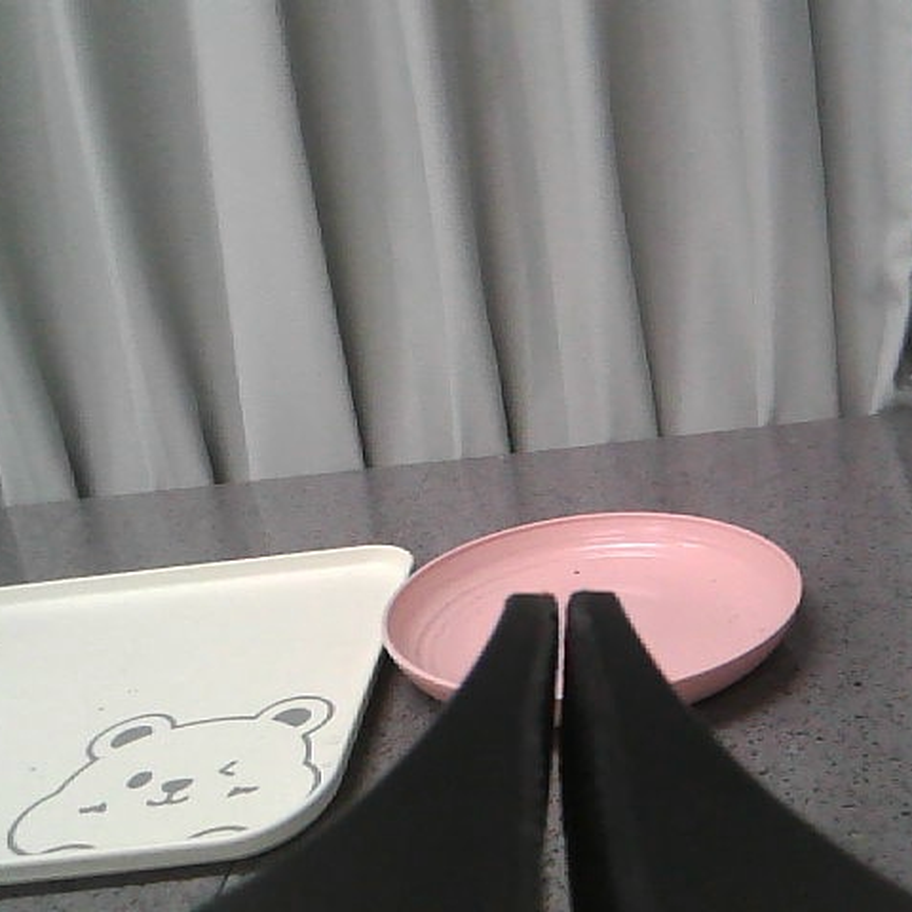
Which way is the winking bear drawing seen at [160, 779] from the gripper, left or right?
left

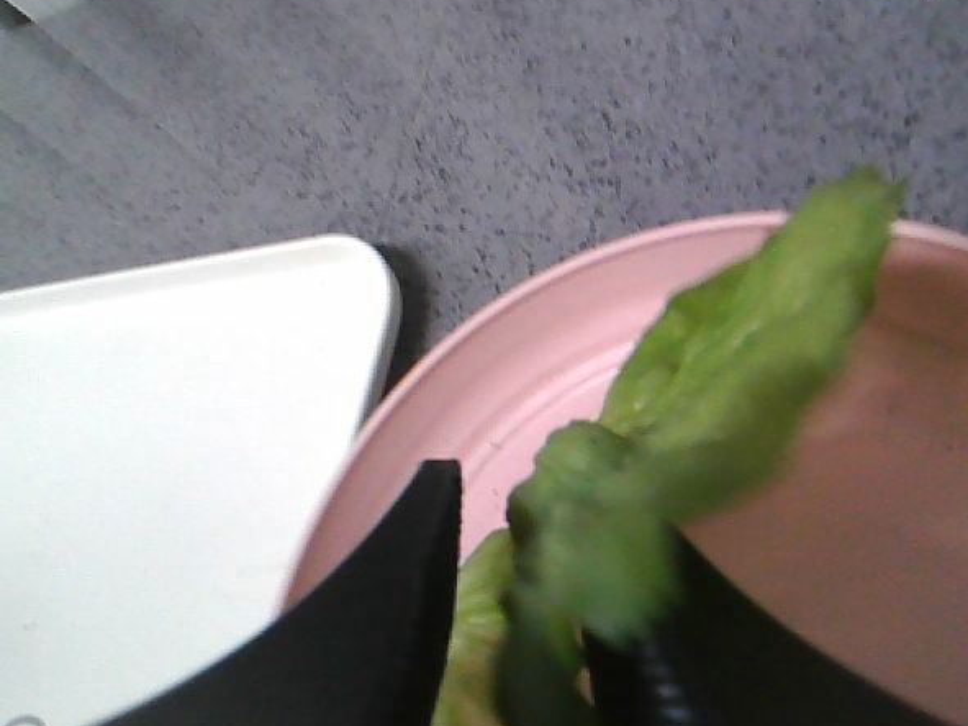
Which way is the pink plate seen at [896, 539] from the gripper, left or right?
right

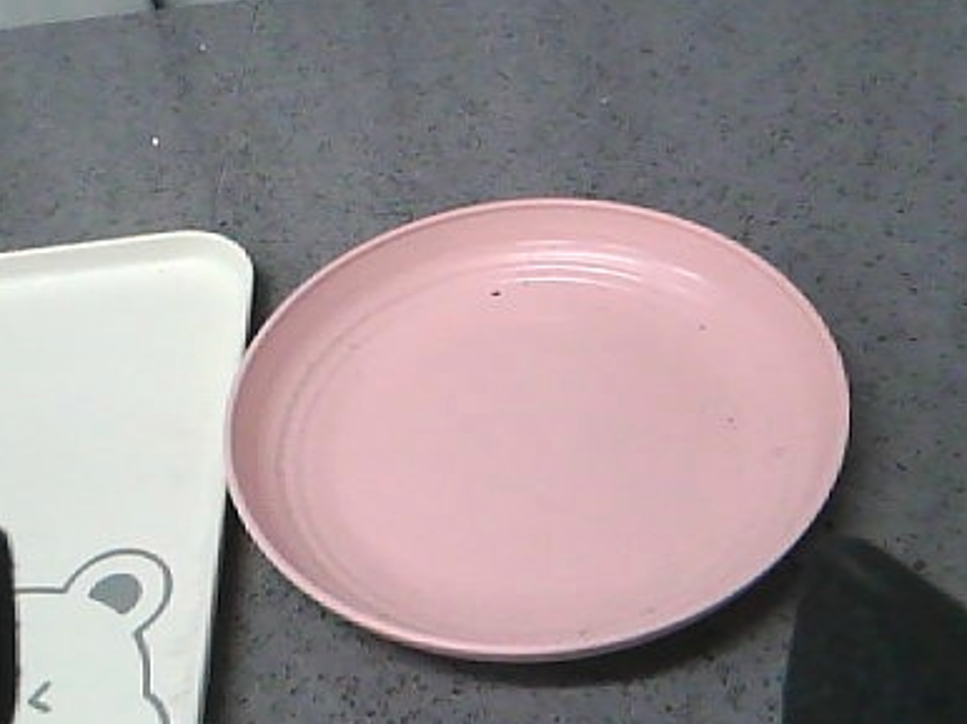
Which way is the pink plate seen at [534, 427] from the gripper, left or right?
right

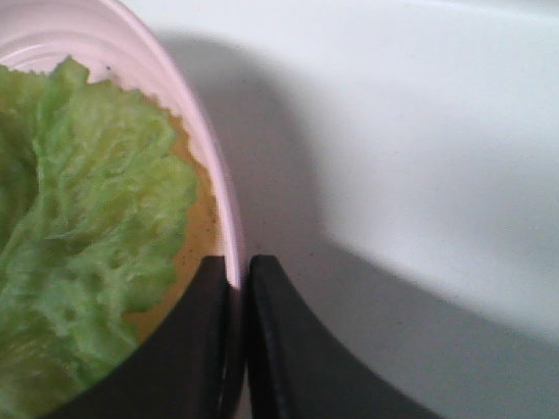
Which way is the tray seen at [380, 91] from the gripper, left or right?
right

